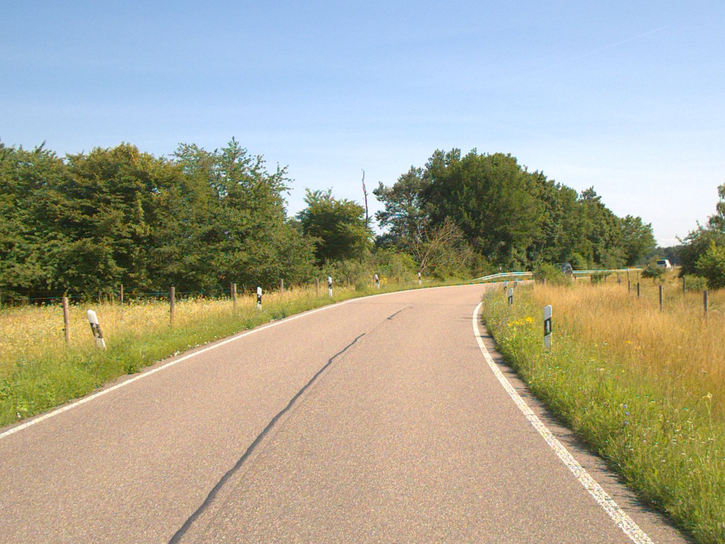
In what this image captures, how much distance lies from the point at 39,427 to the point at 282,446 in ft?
10.2

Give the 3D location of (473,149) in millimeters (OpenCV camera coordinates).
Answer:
(11178, -11657, 77893)

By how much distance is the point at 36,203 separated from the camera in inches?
1904

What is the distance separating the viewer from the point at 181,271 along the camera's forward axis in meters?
48.5

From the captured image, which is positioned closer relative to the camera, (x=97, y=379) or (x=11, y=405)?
(x=11, y=405)

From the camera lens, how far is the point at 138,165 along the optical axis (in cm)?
5142

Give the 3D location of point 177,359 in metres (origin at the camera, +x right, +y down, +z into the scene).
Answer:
(-3.34, 1.50, 14.16)

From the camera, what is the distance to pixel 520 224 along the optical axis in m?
77.8

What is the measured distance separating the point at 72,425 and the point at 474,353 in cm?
808

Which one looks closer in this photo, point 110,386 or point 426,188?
point 110,386

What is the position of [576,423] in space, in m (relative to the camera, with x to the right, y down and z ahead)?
(2.13, 1.44, 7.75)

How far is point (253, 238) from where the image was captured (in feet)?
172

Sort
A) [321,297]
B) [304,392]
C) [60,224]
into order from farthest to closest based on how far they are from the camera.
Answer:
[60,224]
[321,297]
[304,392]

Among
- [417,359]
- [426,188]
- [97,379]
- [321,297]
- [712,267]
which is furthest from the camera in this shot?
[426,188]

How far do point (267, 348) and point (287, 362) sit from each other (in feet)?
8.25

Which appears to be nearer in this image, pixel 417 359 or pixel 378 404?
pixel 378 404

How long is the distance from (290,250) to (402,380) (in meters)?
43.4

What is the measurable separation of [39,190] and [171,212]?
34.7 feet

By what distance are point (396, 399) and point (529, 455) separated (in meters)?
2.91

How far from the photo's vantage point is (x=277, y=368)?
12.2 meters

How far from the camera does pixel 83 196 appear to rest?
2167 inches

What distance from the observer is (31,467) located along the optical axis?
6441mm

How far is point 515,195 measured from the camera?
76107 millimetres
